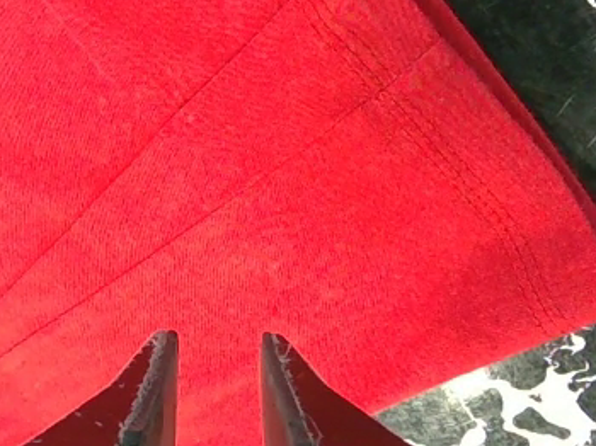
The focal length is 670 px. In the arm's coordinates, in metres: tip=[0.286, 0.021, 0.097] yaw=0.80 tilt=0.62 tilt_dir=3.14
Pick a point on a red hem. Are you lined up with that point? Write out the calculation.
Red hem: pixel (491, 252)
Going straight down, the gripper lands at: (331, 221)
Gap right in the image ~ 0.049 m
Gap up in the image ~ -0.001 m
Image right, in the arm's axes = (cos(yaw), sin(yaw)) = (cos(0.80), sin(0.80)) = (0.697, 0.717)
Image up, in the arm's axes = (-sin(yaw), cos(yaw)) = (-0.717, 0.697)
Move = gap right * image right + gap up * image up = 0.049 * (0.697, 0.717) + (-0.001) * (-0.717, 0.697) = (0.035, 0.034) m
Target = tip + move = (0.286, 0.021) + (0.035, 0.034) = (0.321, 0.055) m
Distance to move = sqrt(0.035**2 + 0.034**2) = 0.049 m
Lined up (within 0.02 m)? 0.049 >= 0.02, so no
